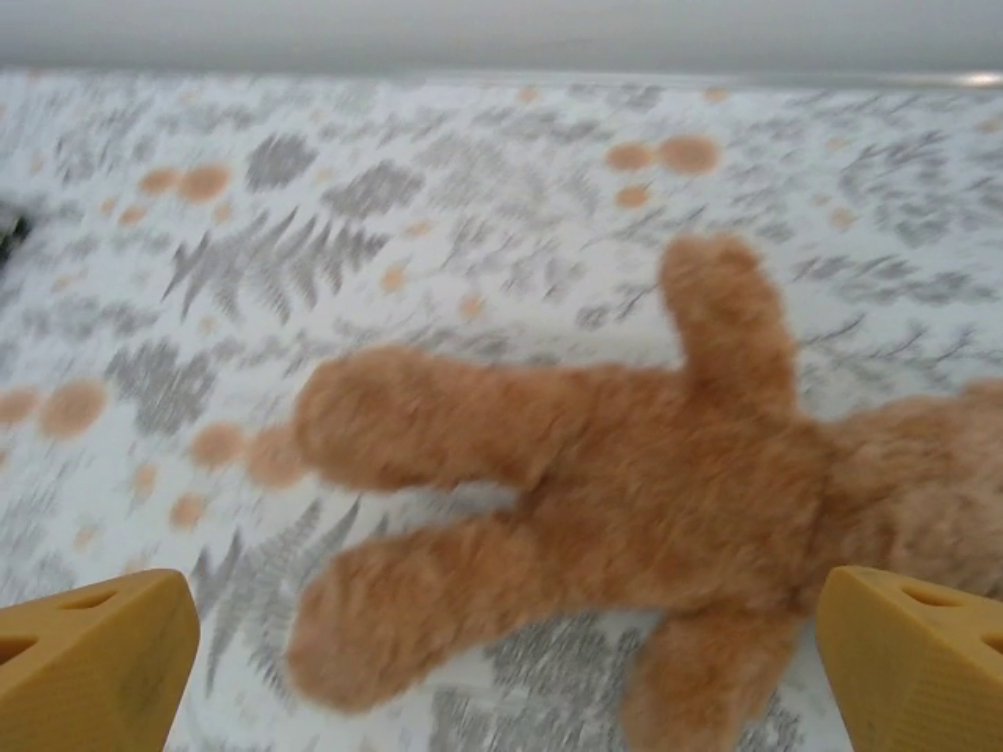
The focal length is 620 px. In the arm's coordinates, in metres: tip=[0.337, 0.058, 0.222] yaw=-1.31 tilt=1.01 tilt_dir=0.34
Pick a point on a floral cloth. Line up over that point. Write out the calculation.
Floral cloth: at (242, 231)
Where the gripper would land: (564, 695)
Gap right in the image ~ -0.214 m
Gap up in the image ~ 0.296 m
Image right, in the arm's axes = (cos(yaw), sin(yaw)) = (cos(-1.31), sin(-1.31)) = (0.258, -0.966)
Image up, in the arm's axes = (-sin(yaw), cos(yaw)) = (0.966, 0.258)
Move = gap right * image right + gap up * image up = -0.214 * (0.258, -0.966) + 0.296 * (0.966, 0.258) = (0.231, 0.283) m
Goal = tip + move = (0.337, 0.058) + (0.231, 0.283) = (0.568, 0.341) m
Length of the move = sqrt(0.231**2 + 0.283**2) = 0.365 m
Lined up before moving (within 0.02 m)? 0.365 >= 0.02, so no
